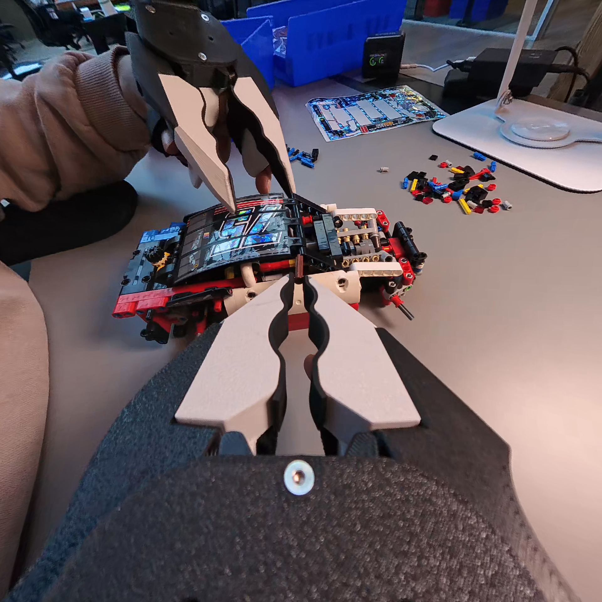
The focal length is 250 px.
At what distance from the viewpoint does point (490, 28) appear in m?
3.04

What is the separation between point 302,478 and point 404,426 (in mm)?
28

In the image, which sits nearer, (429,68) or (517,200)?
(517,200)

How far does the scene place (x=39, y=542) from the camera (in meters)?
0.15

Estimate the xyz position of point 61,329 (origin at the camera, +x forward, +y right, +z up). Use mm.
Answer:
(233, -221, -27)

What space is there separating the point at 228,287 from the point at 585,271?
0.957 ft

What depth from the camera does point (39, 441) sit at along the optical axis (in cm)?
17.3

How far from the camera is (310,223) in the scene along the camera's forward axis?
0.20 m

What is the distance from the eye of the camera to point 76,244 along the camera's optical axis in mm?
297

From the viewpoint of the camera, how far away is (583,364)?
0.17 m

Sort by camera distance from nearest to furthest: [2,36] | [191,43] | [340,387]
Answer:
[340,387] < [191,43] < [2,36]

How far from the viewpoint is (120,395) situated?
0.19 meters

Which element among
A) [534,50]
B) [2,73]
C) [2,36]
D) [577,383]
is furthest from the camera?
[2,36]

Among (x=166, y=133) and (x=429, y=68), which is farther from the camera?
(x=429, y=68)

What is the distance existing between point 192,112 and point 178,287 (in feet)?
0.41

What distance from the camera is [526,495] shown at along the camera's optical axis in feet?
0.45

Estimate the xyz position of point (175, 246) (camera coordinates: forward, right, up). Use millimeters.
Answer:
(205, -102, 44)

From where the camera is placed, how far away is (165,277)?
0.19m

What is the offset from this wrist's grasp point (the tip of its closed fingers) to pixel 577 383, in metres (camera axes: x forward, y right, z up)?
(0.013, 0.181, -0.068)

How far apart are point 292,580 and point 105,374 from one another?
228 mm

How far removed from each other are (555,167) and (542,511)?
349mm

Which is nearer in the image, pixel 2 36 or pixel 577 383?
pixel 577 383

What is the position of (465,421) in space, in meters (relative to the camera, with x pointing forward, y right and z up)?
(0.064, 0.042, -0.030)

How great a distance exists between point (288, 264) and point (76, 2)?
2995 mm

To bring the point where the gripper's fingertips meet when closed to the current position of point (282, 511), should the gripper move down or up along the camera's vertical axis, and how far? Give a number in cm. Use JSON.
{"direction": "down", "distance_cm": 5.2}

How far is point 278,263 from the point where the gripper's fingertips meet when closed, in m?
0.03

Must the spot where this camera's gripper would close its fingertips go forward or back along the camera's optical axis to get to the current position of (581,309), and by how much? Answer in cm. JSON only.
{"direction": "forward", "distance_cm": 4.2}
